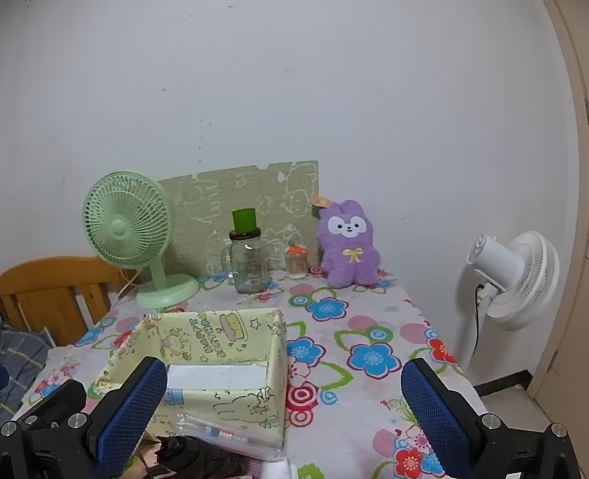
Guess how far the spot at 298,51 is from the lens. A rough figure will do. Reply in plain English.
The range from the camera to the spot at 298,51 is 622mm.
I want the one farther from the camera, the spot at 242,197 or the spot at 385,374. Reply in plain English.
Comparing the spot at 385,374 and the spot at 242,197, the more distant object is the spot at 242,197.
Less than 1000mm between the lens and the spot at 412,151?
yes
The spot at 156,55 — depth? A rough figure will do. Reply in plain English.
From the viewpoint of this photo, the spot at 156,55 is 600mm away.
How much distance lies between the spot at 385,374 and the spot at 156,55, point to point? A rough figure will do. Reply in plain English.
As the crow flies, the spot at 385,374 to the spot at 156,55 is 902mm.
Identify whichever of the spot at 269,405 and the spot at 126,182 lies farther from the camera. Reply in plain English.
From the camera's viewpoint, the farther of the spot at 269,405 and the spot at 126,182 is the spot at 126,182.
How far do you reckon the spot at 412,151 is from the spot at 269,405? A rough figure will do. Reply in plain English.
Straight-line distance, the spot at 412,151 to the spot at 269,405: 705mm.
